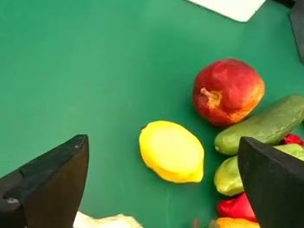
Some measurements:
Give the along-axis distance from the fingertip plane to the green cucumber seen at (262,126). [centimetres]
Looks like 18.3 centimetres.
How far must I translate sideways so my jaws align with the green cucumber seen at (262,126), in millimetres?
Just about 129 millimetres right.
